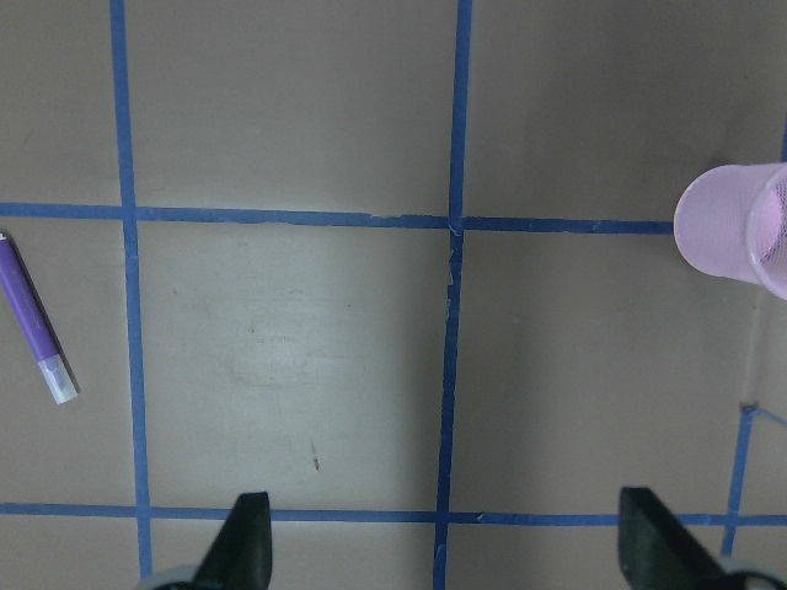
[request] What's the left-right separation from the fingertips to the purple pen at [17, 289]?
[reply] Left 29.3 cm.
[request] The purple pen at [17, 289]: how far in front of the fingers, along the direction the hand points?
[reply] 26.1 cm.
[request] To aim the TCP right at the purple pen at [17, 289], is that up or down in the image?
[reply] Up.
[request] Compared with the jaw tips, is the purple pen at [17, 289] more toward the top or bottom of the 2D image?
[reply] Top.
